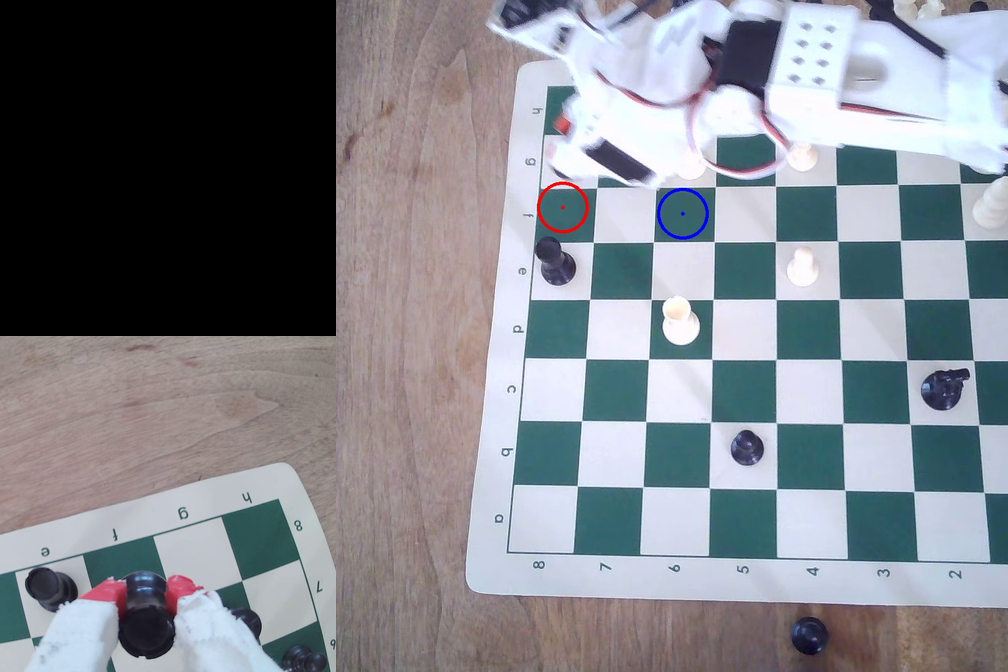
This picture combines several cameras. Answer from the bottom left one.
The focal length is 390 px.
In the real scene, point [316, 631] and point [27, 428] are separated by 210 mm, point to point.
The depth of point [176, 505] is 208 mm.
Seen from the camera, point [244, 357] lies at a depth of 253 mm.
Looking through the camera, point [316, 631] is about 190 mm away.
